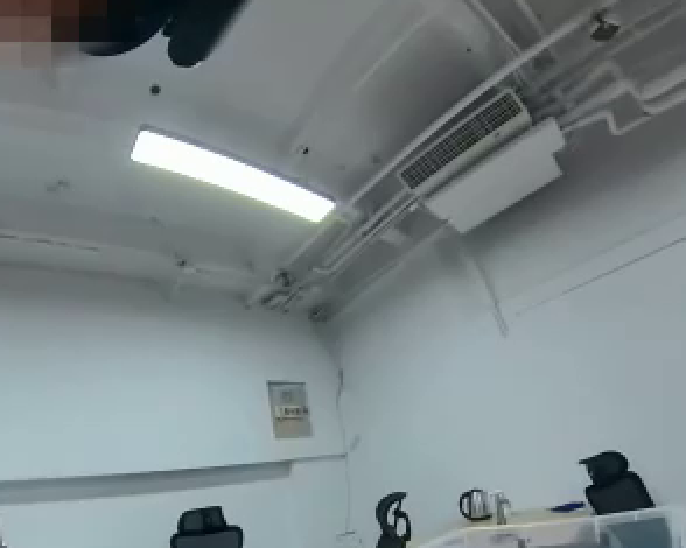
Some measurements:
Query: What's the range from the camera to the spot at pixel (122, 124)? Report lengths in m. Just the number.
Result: 1.91
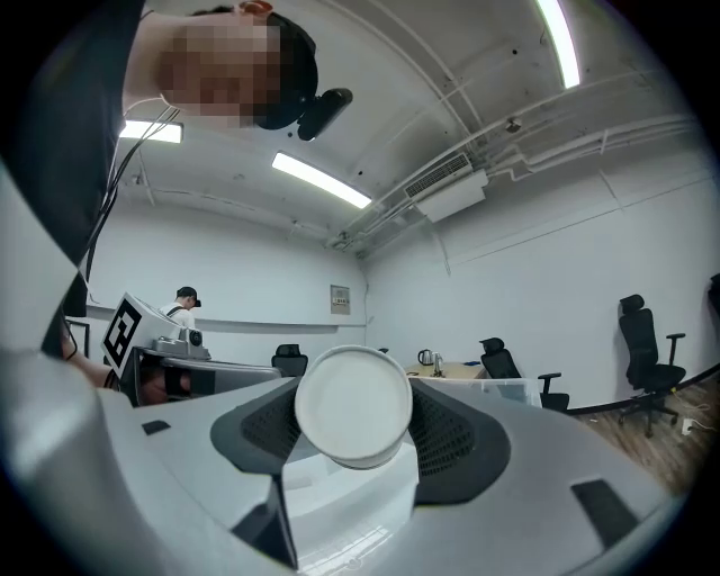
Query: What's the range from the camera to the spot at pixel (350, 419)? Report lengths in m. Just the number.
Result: 0.07
